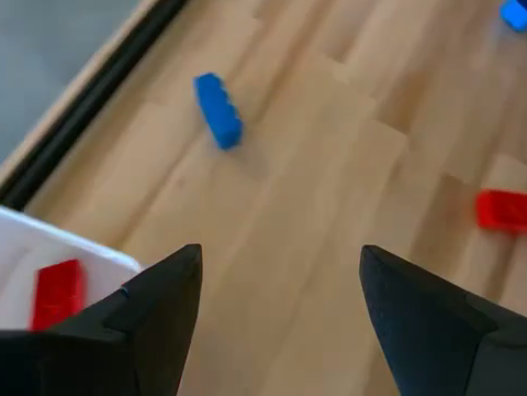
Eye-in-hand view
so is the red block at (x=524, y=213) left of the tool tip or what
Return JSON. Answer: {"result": false}
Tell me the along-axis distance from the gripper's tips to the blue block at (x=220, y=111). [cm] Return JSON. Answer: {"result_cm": 22.8}
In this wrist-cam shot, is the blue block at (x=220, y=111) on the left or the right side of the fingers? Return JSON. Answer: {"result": "left"}
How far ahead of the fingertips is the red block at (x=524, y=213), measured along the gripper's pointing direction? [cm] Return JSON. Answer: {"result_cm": 19.3}
